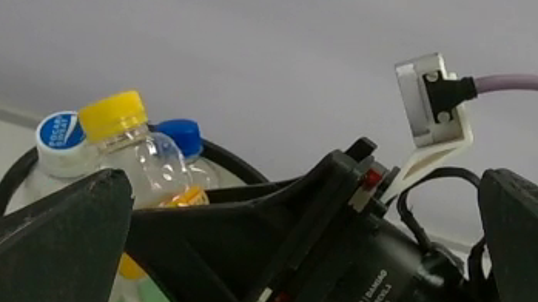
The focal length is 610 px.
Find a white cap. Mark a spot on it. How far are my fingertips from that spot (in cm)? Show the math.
Where the fingertips would meet: pixel (301, 180), depth ≈ 14.9 cm
White cap: pixel (65, 153), depth ≈ 32.1 cm
Ahead = object depth - fingertip depth = 32.1 - 14.9 = 17.2 cm
Right of the fingertips ≈ -13.3 cm
Down from the fingertips ≈ 0.4 cm
Total distance = √(ahead² + right² + down²) = √(17.2² + (-13.3)² + 0.4²) = 21.7 cm
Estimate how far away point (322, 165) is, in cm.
25.5
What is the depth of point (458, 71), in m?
0.784
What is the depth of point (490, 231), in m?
0.139
